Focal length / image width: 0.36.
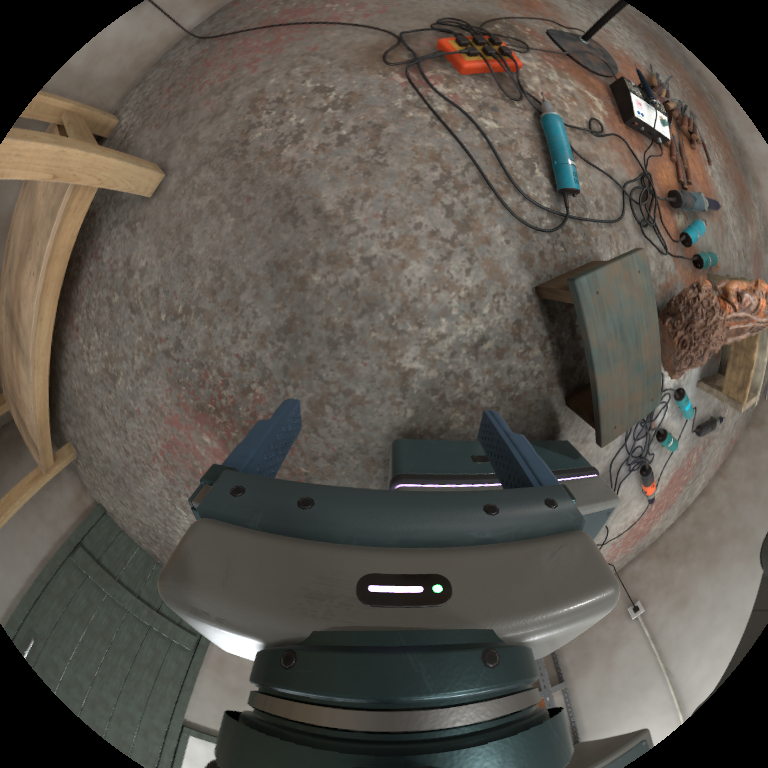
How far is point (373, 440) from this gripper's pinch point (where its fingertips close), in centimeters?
43.9

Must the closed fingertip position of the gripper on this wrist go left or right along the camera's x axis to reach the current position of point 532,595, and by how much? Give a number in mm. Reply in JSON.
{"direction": "right", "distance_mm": 26}

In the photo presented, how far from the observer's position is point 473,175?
390mm

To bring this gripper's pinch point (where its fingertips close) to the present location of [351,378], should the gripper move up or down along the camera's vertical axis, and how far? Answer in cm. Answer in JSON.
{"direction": "up", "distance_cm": 3.3}

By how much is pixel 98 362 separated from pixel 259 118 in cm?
84.8

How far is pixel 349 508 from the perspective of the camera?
0.215 feet

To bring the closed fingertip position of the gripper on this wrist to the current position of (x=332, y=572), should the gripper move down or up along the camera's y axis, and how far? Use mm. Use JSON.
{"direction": "down", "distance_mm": 17}

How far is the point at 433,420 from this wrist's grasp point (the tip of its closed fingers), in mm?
422

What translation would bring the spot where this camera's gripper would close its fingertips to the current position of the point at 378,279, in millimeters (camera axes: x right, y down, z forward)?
(-15, -211, 308)

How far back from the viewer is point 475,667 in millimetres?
23

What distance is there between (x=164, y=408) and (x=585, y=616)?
84.7cm

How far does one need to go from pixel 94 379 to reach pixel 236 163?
2.743ft

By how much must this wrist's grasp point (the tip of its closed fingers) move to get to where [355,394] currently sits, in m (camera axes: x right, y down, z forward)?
(-0.062, 0.000, 0.388)

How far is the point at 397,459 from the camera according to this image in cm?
48.0

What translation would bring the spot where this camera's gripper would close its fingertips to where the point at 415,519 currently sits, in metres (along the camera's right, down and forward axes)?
(0.003, 0.013, -0.099)

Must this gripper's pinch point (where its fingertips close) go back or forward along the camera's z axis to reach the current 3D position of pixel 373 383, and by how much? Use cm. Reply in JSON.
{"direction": "forward", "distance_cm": 37.9}

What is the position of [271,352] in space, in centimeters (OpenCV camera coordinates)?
(-22.9, -6.4, 52.1)

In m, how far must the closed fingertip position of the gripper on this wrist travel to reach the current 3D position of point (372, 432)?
0.428

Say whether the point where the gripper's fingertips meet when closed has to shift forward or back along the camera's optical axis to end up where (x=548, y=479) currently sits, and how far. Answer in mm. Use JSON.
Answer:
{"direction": "back", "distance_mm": 68}

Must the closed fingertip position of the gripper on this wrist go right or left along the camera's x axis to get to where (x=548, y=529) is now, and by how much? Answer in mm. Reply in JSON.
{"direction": "right", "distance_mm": 40}
